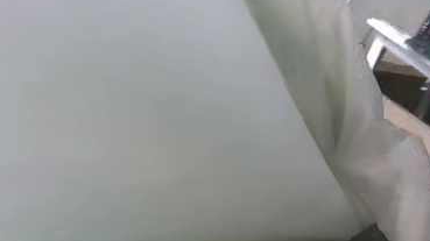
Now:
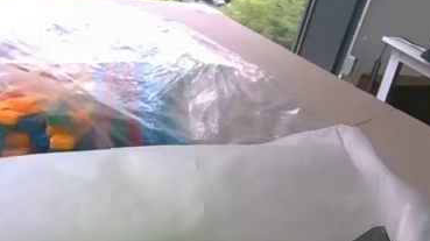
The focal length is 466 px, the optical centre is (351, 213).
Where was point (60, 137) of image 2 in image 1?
out of view
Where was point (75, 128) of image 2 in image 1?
out of view
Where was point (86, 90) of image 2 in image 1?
out of view
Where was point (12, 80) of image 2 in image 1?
out of view
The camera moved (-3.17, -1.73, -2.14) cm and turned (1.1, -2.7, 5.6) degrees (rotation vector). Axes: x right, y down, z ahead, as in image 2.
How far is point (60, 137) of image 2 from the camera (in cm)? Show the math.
In image 1: out of view, so can't triangulate
Depth by eye ≈ 24.7 cm
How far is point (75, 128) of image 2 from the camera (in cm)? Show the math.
In image 1: out of view, so can't triangulate
Depth by eye ≈ 25.3 cm
